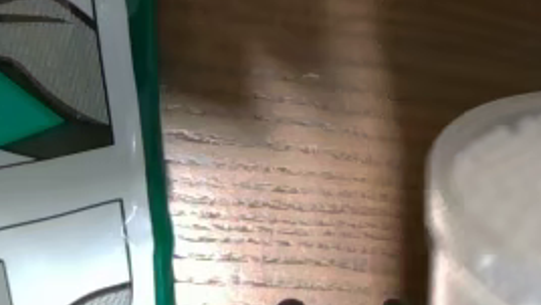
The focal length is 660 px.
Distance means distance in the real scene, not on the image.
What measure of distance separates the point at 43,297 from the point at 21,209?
1.5 centimetres

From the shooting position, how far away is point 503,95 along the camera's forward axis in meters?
0.133

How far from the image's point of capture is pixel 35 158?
0.322 ft

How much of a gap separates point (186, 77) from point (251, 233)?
34 mm

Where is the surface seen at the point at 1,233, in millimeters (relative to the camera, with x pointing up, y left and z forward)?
(-11, 38, 99)

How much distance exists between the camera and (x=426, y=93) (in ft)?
0.420

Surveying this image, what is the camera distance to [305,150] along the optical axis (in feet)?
0.415

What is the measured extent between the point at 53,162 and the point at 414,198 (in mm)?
73

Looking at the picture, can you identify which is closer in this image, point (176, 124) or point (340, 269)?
point (176, 124)

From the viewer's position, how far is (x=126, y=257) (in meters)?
0.110

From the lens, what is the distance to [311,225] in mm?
133

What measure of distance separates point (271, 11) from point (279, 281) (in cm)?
5.6

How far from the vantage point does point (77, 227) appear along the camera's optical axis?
104 mm

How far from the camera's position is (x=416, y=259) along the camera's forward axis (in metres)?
0.143

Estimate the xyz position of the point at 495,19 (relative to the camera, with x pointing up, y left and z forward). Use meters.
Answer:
(0.026, -0.045, 0.125)

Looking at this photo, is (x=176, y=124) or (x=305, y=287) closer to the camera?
(x=176, y=124)

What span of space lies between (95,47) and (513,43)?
81 millimetres

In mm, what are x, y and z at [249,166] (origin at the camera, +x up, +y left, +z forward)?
(-2, 4, 125)

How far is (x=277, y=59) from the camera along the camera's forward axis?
0.118 m

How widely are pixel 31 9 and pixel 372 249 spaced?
3.25 inches
